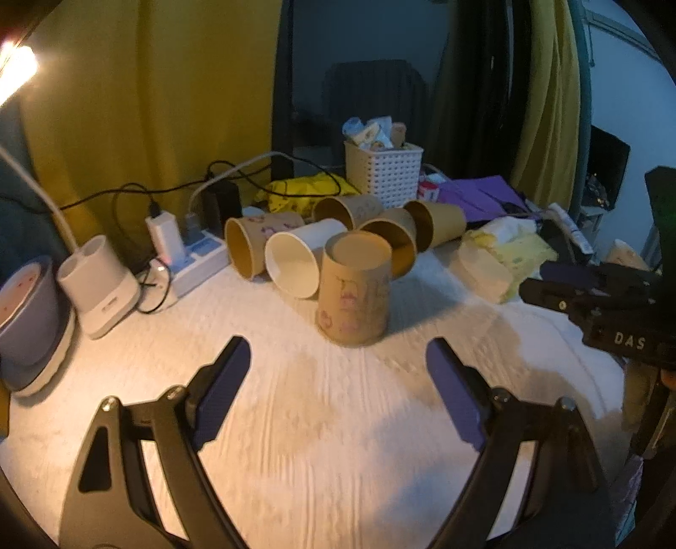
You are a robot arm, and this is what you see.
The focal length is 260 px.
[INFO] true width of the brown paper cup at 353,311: 6cm
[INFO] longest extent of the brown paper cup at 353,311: 10cm
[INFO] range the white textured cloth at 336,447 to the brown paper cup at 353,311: 10cm
